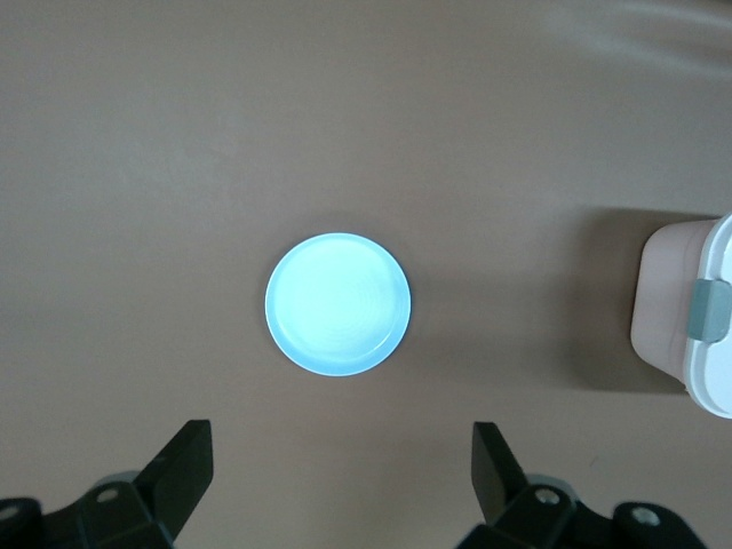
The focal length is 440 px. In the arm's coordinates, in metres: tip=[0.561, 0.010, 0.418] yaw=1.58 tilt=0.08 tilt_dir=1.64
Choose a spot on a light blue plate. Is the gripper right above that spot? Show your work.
Light blue plate: at (336, 300)
Going straight down, the gripper lands at: (336, 301)
Offset right in the image ≈ 0.000 m
Offset up in the image ≈ 0.002 m
Image right, in the arm's axes = (cos(yaw), sin(yaw)) = (cos(1.58), sin(1.58)) = (-0.009, 1.000)
Image up, in the arm's axes = (-sin(yaw), cos(yaw)) = (-1.000, -0.009)
Move = offset right · image right + offset up · image up = 0.000 · (-0.009, 1.000) + 0.002 · (-1.000, -0.009) = (-0.002, 0.000) m
Goal = tip + move = (0.561, 0.010) + (-0.002, 0.000) = (0.559, 0.010) m
Distance to move = √((-0.002)² + 0.000²) = 0.002 m
Lined up (within 0.02 m)? 0.002 < 0.02, so yes
